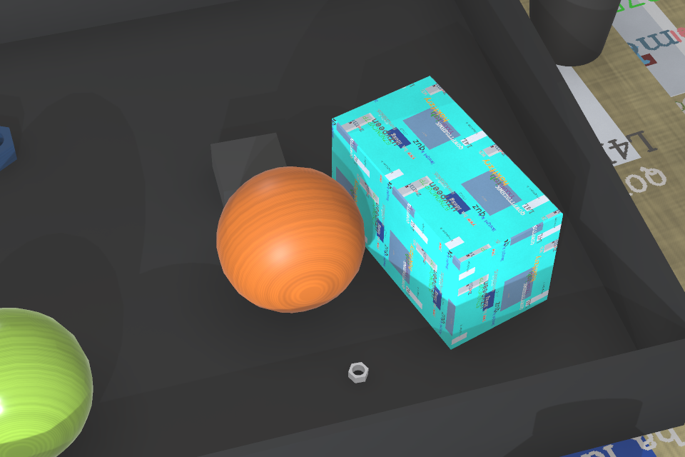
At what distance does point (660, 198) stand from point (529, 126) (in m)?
0.090

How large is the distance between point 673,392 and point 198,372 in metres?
0.251

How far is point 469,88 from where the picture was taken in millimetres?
930

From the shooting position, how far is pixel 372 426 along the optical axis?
0.680m

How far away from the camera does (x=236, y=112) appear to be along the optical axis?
0.914m

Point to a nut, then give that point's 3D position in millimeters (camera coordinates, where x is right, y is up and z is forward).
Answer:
(358, 368), at (9, -76, 784)

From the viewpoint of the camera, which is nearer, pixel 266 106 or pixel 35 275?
pixel 35 275

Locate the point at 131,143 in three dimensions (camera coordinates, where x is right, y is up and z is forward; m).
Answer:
(-0.130, 0.052, 0.895)

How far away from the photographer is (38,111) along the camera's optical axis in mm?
913

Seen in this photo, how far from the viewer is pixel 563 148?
0.843m

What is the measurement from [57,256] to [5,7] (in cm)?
19.3

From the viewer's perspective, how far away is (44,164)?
0.883m

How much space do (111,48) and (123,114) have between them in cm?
6.3

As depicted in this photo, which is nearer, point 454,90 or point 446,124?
point 446,124

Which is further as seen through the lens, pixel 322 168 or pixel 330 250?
pixel 322 168

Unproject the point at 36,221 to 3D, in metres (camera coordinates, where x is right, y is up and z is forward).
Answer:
(-0.181, 0.004, 0.853)

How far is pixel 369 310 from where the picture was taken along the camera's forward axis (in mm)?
813

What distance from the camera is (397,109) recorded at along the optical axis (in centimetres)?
81.1
